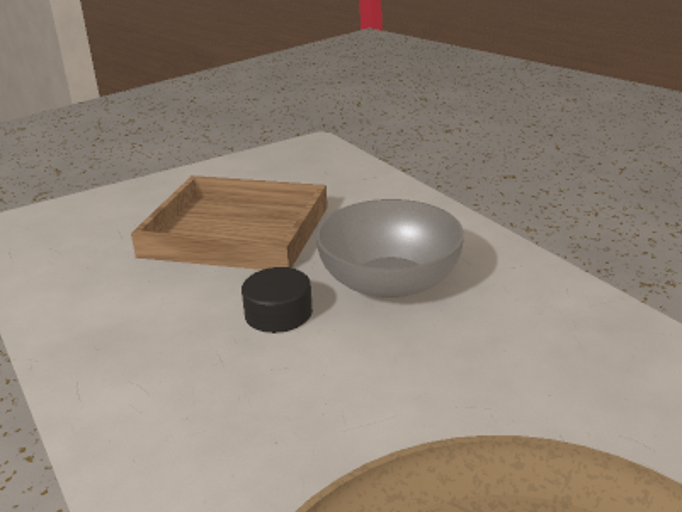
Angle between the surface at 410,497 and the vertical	68°
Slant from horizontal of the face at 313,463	0°
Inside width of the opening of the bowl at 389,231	84 millimetres
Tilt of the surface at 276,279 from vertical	90°
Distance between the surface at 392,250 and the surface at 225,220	127 millimetres
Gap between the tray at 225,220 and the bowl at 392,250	22 millimetres
